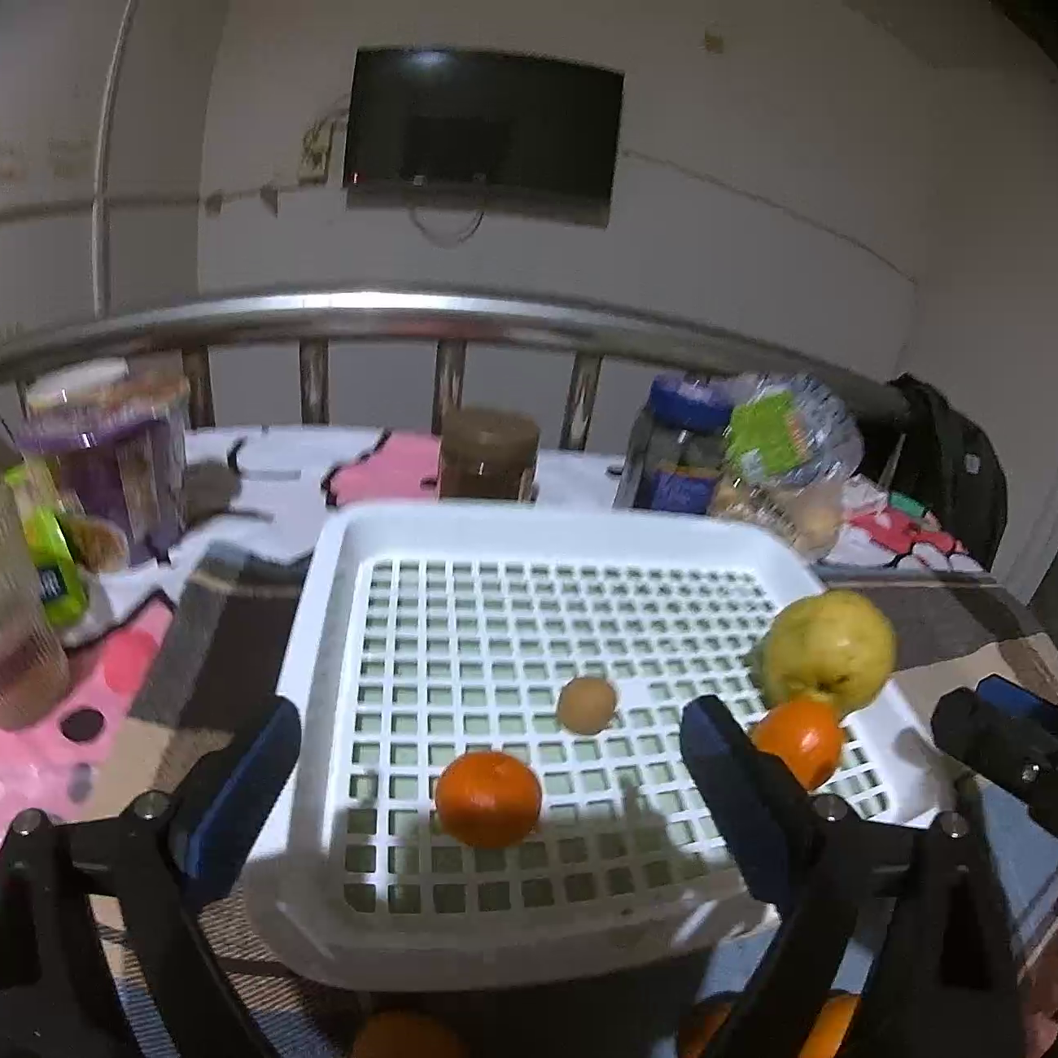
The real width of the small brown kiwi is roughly 1.0 in.
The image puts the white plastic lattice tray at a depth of 9.7 in.
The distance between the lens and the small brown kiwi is 7.9 in.
